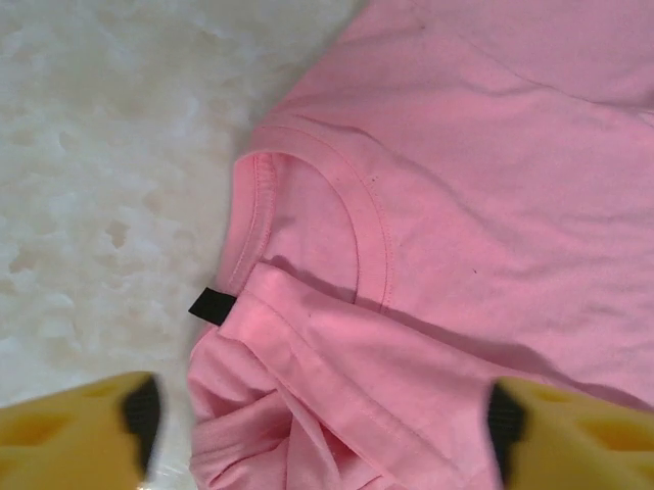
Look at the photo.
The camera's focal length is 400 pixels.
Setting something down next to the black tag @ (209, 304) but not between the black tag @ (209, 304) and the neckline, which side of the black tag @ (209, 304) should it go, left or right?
left
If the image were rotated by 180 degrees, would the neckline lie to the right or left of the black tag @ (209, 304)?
left
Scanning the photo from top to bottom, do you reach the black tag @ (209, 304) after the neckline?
yes
